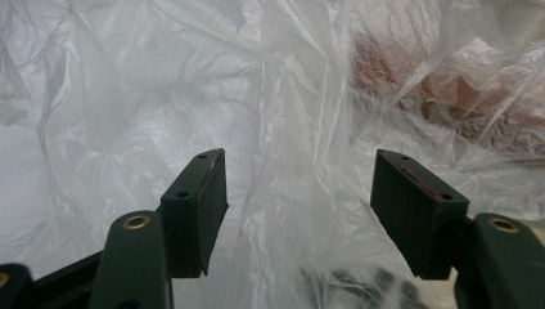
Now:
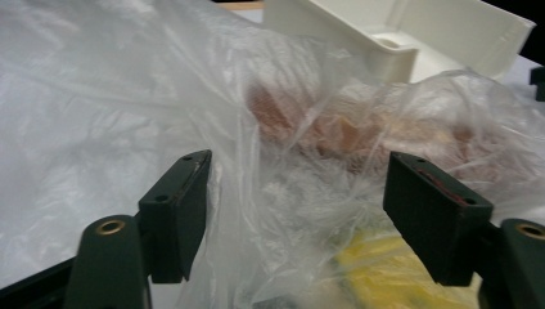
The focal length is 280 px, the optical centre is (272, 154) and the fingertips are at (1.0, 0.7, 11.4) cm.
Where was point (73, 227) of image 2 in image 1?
[163, 161]
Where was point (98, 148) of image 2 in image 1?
[187, 91]
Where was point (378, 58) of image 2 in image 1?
[518, 15]
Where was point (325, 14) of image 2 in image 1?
out of view
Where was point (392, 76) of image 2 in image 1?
[532, 35]
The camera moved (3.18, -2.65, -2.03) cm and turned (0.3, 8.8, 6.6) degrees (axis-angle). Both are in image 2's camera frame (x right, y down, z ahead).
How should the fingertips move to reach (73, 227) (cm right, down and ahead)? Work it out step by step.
In image 1: (163, 161)
Lens distortion: small
With the camera's turn undone = (163, 161) rotated by (-0.3, -8.8, -6.6) degrees = (112, 179)
Parallax in y = 179 − 227 = -48 px
Pixels from centre = 179 − 154 = 25 px
Depth = (focal length × move down − pixels from centre × move ahead) / parallax = (280 × (-2.65) − 25 × (-2.03)) / (-48) = (-742 − (-50.75)) / (-48) = -691.25 / (-48) = 14.4 cm
Right of the camera = (x − centre x) × depth / focal length = (73 − 272) × 14.4 / 280 = -10.2 cm
Down from the camera = (y − centre y) × depth / focal length = (227 − 154) × 14.4 / 280 = 3.8 cm
From the fingertips = (right, down, depth) − fingertips = (-10.2, 3.8, 14.4) − (1.0, 0.7, 11.4) = (-11.2, 3.1, 3.0) cm
Between the fingers? no
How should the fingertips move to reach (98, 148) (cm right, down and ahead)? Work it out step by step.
In image 1: (187, 91)
Lens distortion: small
With the camera's turn undone = (187, 91) rotated by (-0.3, -8.8, -6.6) degrees = (130, 102)
Parallax in y = 102 − 148 = -46 px
Pixels from centre = 102 − 154 = -52 px
Depth = (focal length × move down − pixels from centre × move ahead) / parallax = (280 × (-2.65) − (-52) × (-2.03)) / (-46) = (-742 − 105.56) / (-46) = -847.56 / (-46) = 18.4 cm
Right of the camera ≈ -11.6 cm
Down from the camera ≈ -0.4 cm
From the fingertips = (right, down, depth) − fingertips = (-11.6, -0.4, 18.4) − (1.0, 0.7, 11.4) = (-12.6, -1.1, 7.0) cm
Between the fingers? no
